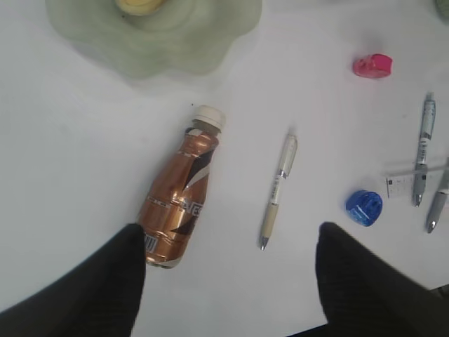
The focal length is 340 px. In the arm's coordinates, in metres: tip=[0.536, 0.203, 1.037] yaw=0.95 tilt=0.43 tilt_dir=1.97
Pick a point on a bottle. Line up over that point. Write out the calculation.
Bottle: pixel (172, 207)
Where the gripper would land: (175, 189)
Offset right in the image ≈ -0.004 m
Offset up in the image ≈ -0.017 m
Image right, in the arm's axes = (cos(yaw), sin(yaw)) = (cos(0.95), sin(0.95)) = (0.582, 0.813)
Image up, in the arm's axes = (-sin(yaw), cos(yaw)) = (-0.813, 0.582)
Move = offset right * image right + offset up * image up = -0.004 * (0.582, 0.813) + (-0.017) * (-0.813, 0.582) = (0.011, -0.013) m
Goal = tip + move = (0.536, 0.203) + (0.011, -0.013) = (0.547, 0.190) m
Distance to move = sqrt(0.011^2 + (-0.013)^2) = 0.017 m
Lined up before moving (within 0.02 m)? 0.017 < 0.02, so yes
